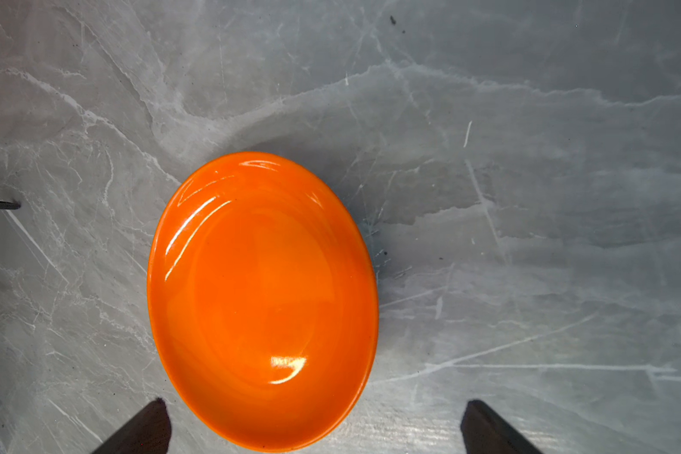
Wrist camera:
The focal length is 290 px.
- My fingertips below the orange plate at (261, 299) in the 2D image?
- Yes.
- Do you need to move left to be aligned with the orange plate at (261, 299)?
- Yes.
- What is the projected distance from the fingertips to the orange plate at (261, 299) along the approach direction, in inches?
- 3.4 in.
